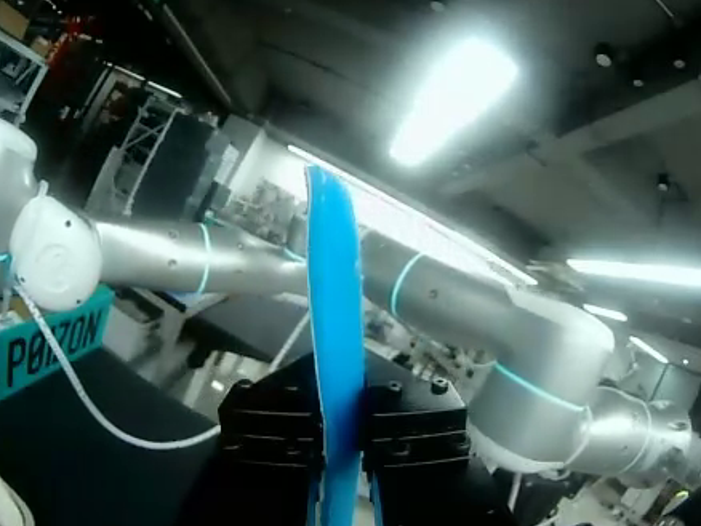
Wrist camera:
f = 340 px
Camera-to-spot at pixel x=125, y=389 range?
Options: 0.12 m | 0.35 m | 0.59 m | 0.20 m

0.59 m

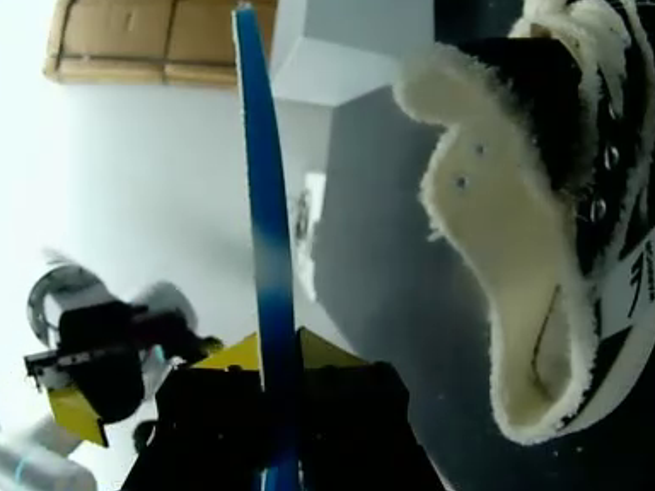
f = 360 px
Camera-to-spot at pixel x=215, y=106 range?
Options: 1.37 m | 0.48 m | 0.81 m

1.37 m

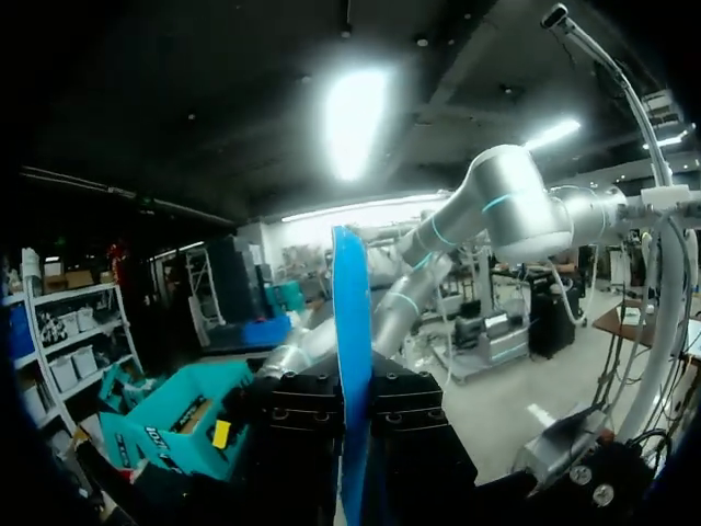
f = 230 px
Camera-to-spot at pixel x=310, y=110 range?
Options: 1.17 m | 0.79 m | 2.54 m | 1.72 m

2.54 m

